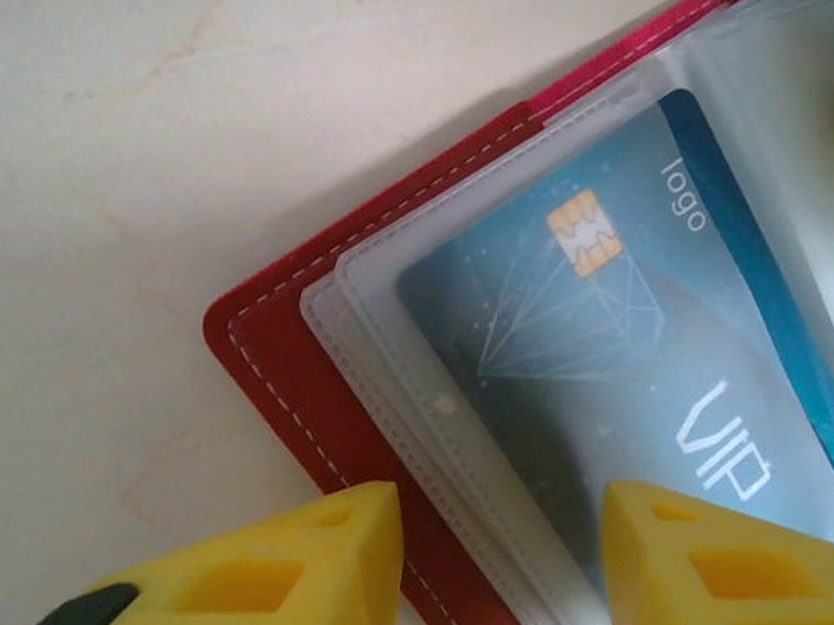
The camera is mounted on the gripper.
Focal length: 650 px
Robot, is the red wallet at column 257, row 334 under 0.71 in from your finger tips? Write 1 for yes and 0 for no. 0
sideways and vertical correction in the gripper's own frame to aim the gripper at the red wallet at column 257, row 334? left 35 mm, up 24 mm
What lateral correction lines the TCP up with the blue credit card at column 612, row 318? right 16 mm
